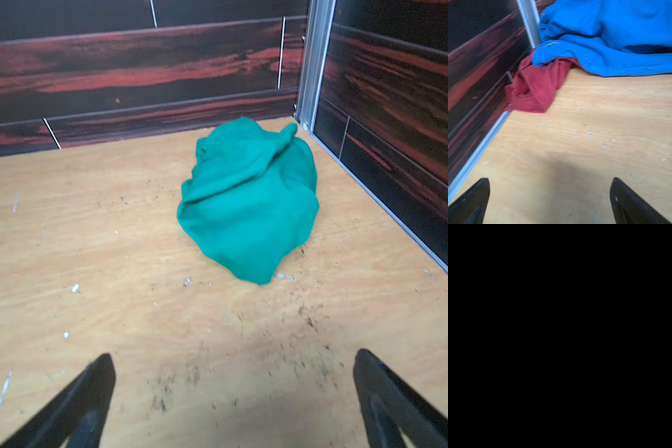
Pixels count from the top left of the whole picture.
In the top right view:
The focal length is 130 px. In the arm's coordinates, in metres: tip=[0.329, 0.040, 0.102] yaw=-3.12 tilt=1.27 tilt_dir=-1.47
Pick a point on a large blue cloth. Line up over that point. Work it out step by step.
Large blue cloth: at (615, 38)
Where the gripper would land: (563, 210)
Error right in the image ≈ 0.156 m
Error up in the image ≈ 0.257 m
Image right, in the arm's axes = (cos(yaw), sin(yaw)) = (cos(-3.12), sin(-3.12)) = (-1.000, -0.022)
Image up, in the arm's axes = (-sin(yaw), cos(yaw)) = (0.022, -1.000)
Move = error right × image right + error up × image up = 0.156 × (-1.000, -0.022) + 0.257 × (0.022, -1.000) = (-0.150, -0.260) m
New position = tip + move = (0.329, 0.040) + (-0.150, -0.260) = (0.179, -0.220) m
Length of the move = √((-0.150)² + (-0.260)²) = 0.300 m
Lined up to begin with (within 0.02 m)? 0.300 ≥ 0.02, so no
